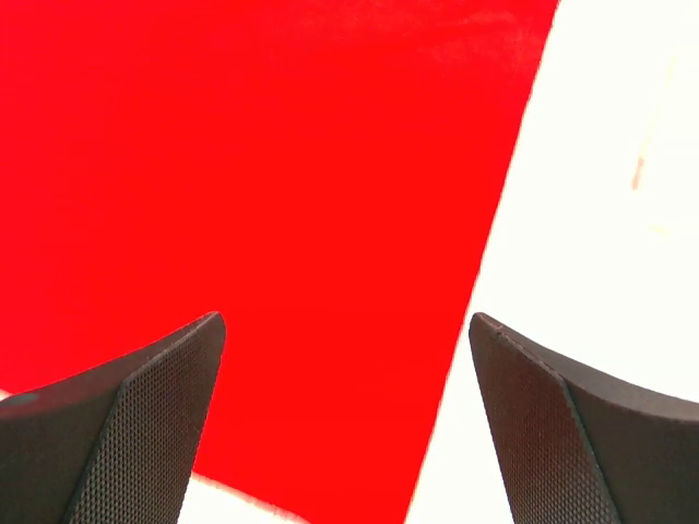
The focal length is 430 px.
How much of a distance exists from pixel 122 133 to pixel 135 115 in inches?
0.69

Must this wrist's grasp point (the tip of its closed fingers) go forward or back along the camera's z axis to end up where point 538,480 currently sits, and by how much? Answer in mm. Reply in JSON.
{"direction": "back", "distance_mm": 55}

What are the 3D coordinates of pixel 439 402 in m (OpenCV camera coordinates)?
(0.059, 0.089, 0.281)

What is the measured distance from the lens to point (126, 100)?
13.04 inches

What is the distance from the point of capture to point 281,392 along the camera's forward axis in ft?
0.969

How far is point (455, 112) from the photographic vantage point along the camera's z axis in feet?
0.963

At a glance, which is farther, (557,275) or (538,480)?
(557,275)

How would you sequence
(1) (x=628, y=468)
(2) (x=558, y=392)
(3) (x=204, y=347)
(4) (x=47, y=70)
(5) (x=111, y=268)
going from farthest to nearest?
(4) (x=47, y=70) → (5) (x=111, y=268) → (3) (x=204, y=347) → (2) (x=558, y=392) → (1) (x=628, y=468)

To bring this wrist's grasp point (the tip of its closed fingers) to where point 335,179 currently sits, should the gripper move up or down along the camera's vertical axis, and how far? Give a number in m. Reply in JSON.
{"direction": "up", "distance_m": 0.081}

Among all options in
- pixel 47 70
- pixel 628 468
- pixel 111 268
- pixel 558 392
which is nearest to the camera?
pixel 628 468

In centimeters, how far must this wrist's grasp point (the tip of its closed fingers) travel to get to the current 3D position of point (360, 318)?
14.4

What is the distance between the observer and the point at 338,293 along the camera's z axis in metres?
0.296

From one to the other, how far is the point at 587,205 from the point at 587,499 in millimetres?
246

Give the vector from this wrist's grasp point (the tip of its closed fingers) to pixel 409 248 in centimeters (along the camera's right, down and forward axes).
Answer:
(4.1, -3.2, 14.2)

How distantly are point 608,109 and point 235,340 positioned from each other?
11.70 inches

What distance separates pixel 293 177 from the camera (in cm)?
30.7

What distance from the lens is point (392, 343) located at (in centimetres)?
28.8

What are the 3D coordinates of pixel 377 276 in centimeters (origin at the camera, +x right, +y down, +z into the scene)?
(1.9, 0.7, 29.3)

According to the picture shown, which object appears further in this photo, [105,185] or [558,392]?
[105,185]

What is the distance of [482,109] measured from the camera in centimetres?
29.1

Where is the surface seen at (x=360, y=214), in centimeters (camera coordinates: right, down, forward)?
(0.8, -3.6, 29.8)

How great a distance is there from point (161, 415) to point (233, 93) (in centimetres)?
27.7

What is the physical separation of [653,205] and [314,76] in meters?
0.245

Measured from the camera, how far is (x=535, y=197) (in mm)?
283

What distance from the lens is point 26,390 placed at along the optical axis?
1.065 ft

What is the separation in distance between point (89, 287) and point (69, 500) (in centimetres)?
29.7
